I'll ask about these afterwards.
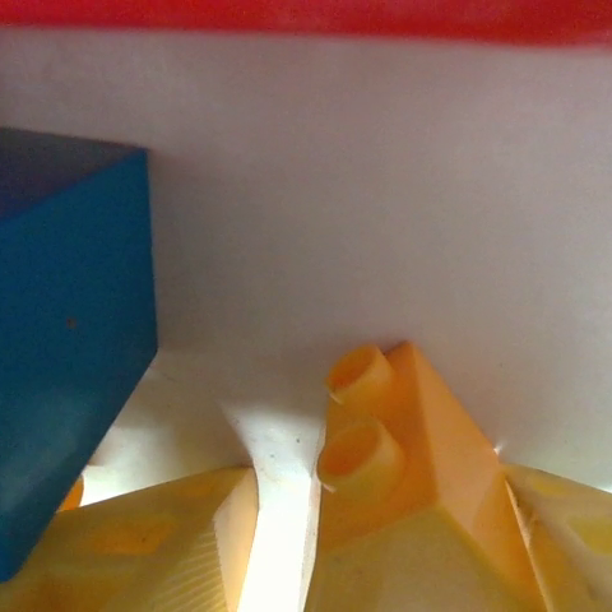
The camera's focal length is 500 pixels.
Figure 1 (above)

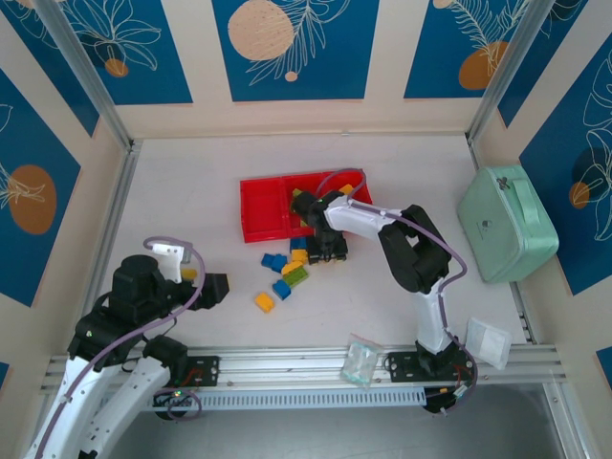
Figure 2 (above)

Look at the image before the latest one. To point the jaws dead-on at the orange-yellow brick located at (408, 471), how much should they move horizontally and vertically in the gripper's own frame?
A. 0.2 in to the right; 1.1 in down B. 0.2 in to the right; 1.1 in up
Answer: B.
